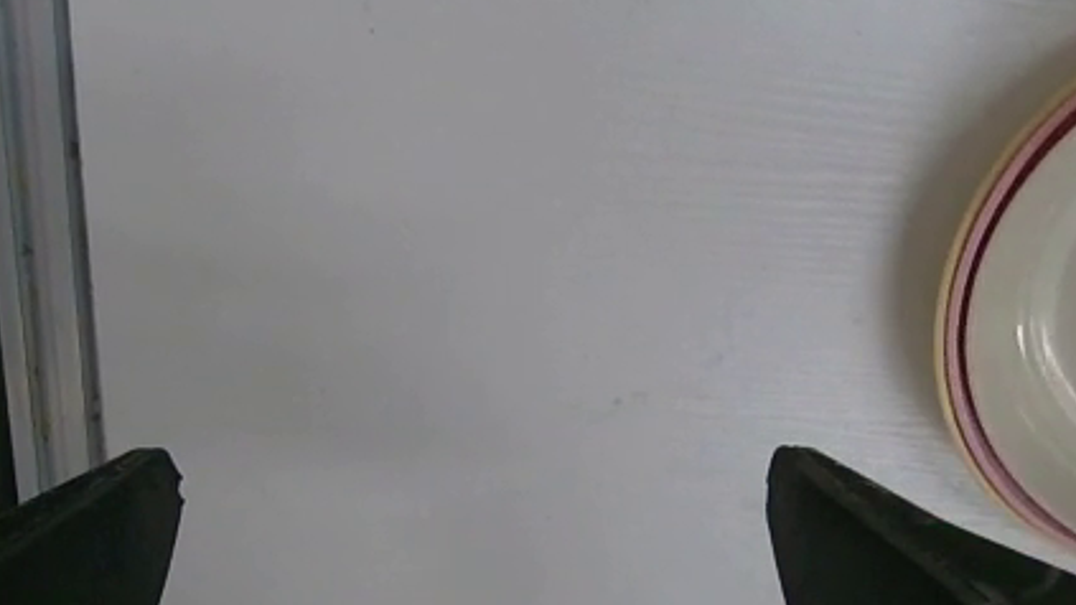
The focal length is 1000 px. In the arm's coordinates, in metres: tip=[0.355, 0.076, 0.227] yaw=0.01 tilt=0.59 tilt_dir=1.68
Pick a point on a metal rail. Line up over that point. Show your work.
Metal rail: at (26, 171)
Going straight down, the gripper lands at: (528, 229)
Gap right in the picture ≈ -0.186 m
Gap up in the picture ≈ 0.020 m
Picture right, in the arm's axes = (cos(yaw), sin(yaw)) = (cos(0.01), sin(0.01)) = (1.000, 0.010)
Picture up, in the arm's axes = (-sin(yaw), cos(yaw)) = (-0.010, 1.000)
Move = gap right × picture right + gap up × picture up = -0.186 × (1.000, 0.010) + 0.020 × (-0.010, 1.000) = (-0.186, 0.018) m
Goal = tip + move = (0.355, 0.076) + (-0.186, 0.018) = (0.169, 0.094) m
Length of the move = √((-0.186)² + 0.018²) = 0.187 m
Lined up already (within 0.02 m)? 0.187 ≥ 0.02, so no
